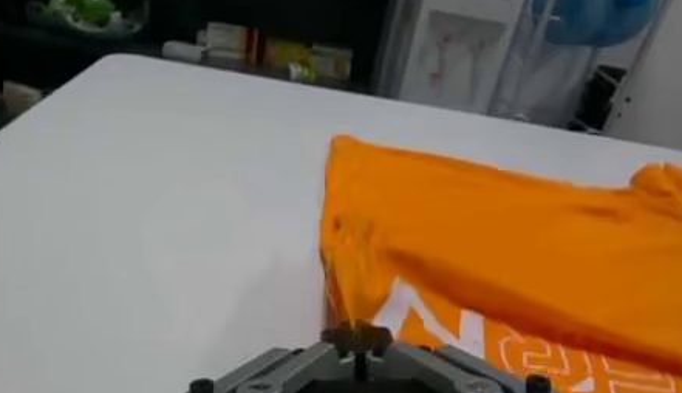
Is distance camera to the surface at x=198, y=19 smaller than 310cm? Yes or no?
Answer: Yes
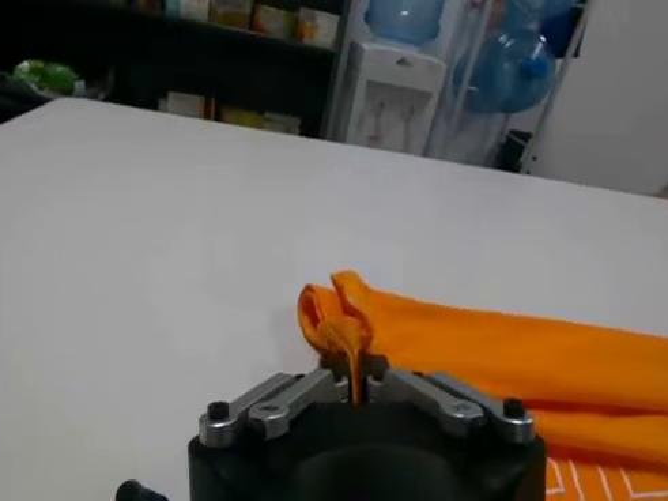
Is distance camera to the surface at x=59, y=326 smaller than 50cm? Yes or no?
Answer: Yes
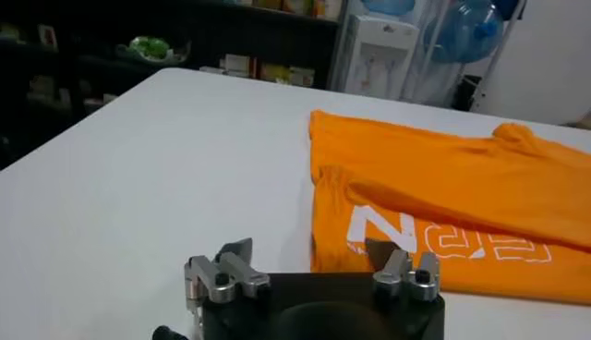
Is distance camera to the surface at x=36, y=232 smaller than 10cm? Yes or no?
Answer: No
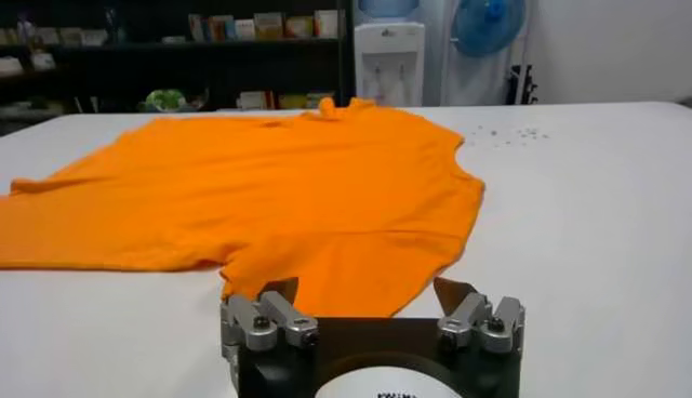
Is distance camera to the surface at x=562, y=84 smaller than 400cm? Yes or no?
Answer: Yes
